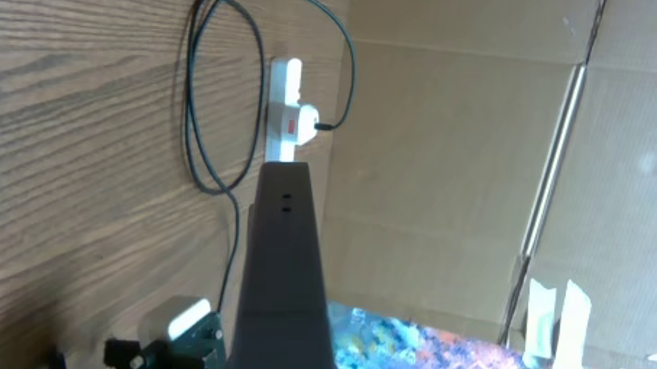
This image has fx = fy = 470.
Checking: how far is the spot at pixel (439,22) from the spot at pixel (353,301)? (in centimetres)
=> Around 62.3 centimetres.
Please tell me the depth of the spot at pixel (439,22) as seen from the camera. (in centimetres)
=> Around 92.3 centimetres.
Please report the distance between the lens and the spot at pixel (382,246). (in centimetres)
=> Around 104.9 centimetres.
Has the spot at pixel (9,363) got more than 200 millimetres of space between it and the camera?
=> Yep.
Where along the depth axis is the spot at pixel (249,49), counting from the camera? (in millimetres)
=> Around 534 millimetres.
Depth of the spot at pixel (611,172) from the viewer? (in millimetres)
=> Around 908 millimetres.
